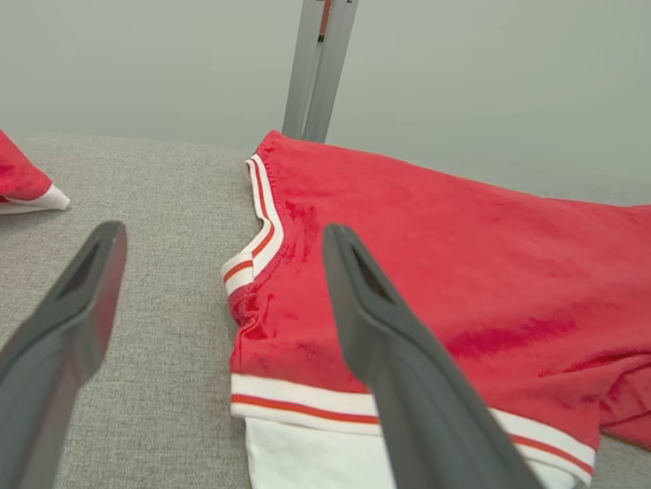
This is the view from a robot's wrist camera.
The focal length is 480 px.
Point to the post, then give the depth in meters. (312, 52), 0.71 metres
